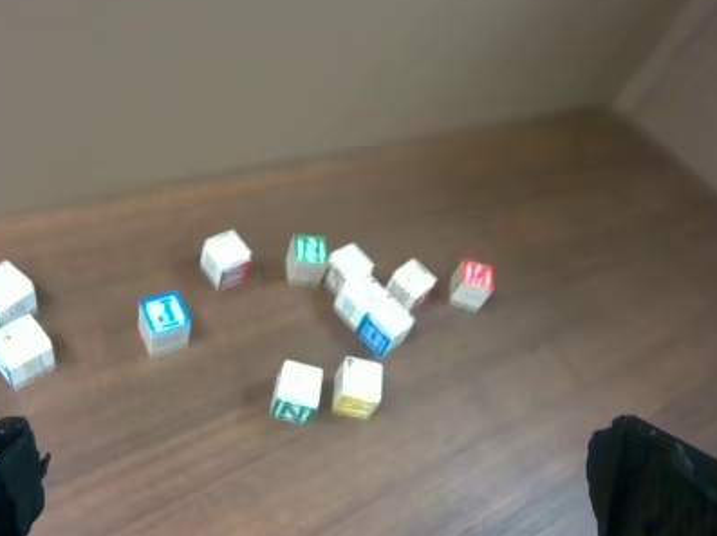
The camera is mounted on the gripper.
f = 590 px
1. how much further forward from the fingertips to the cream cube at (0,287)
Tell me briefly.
About 28.1 centimeters, forward only.
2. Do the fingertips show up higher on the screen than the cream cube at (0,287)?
No.
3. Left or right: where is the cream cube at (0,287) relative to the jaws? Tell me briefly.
Confirmed: left.
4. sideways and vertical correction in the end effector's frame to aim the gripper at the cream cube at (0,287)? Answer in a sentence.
The gripper should go 22.7 centimeters to the left and 13.7 centimeters down.
